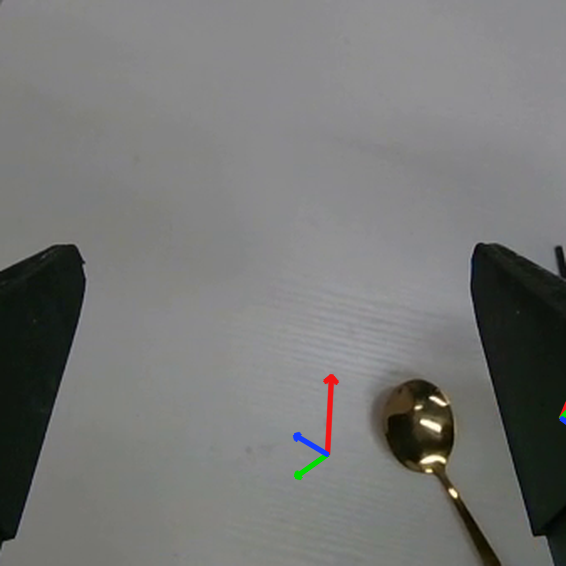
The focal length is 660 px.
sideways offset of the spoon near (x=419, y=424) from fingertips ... Right by 6.6 cm.
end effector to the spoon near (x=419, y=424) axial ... 3.0 cm.
